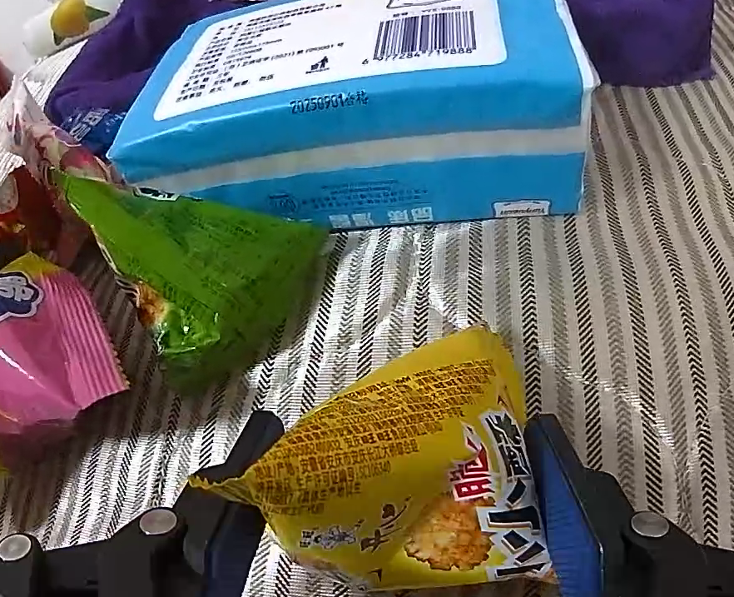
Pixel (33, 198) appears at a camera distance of 0.192 metres.
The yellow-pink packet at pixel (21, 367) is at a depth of 0.120 metres.
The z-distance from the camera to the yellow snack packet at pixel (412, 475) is 0.092 metres.
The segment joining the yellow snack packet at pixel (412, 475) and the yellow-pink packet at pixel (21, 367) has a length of 0.111 metres.
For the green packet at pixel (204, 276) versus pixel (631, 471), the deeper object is the green packet at pixel (204, 276).
